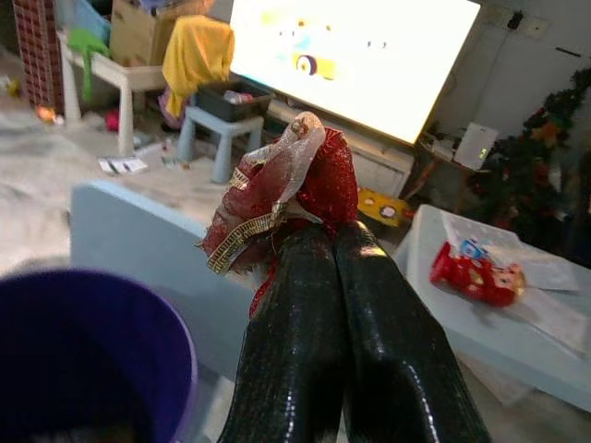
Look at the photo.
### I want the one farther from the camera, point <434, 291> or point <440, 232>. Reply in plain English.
Point <440, 232> is the more distant one.

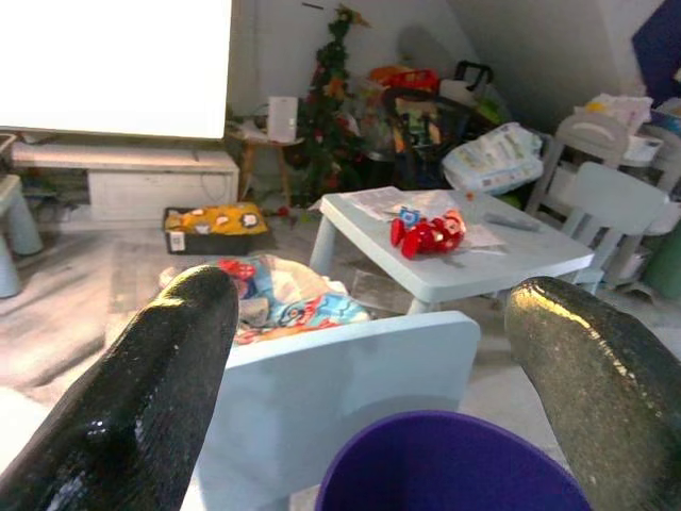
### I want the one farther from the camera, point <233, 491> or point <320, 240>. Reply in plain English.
Point <320, 240> is the more distant one.

